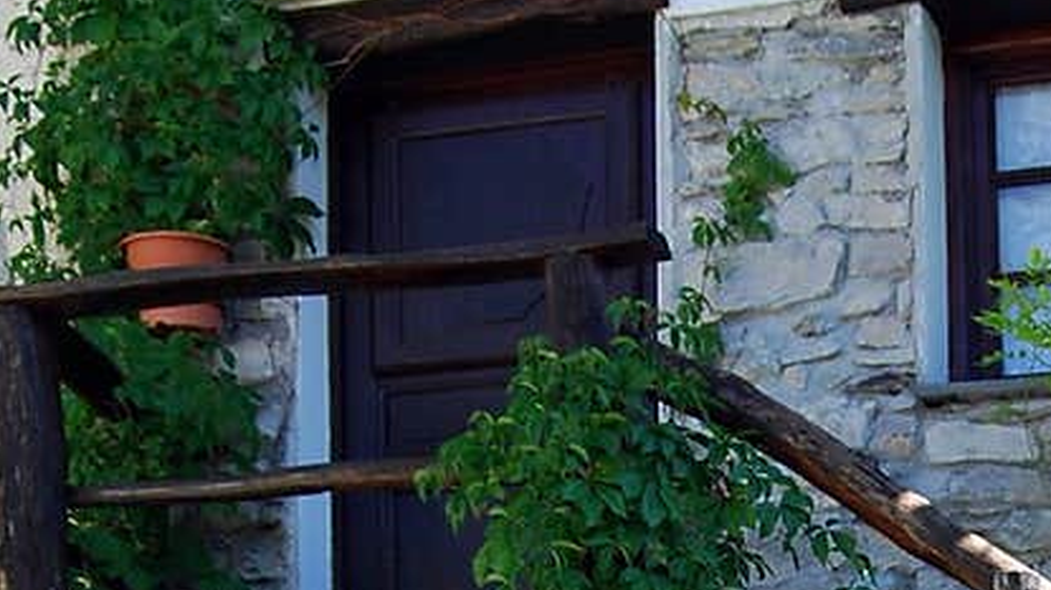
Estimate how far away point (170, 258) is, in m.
7.691
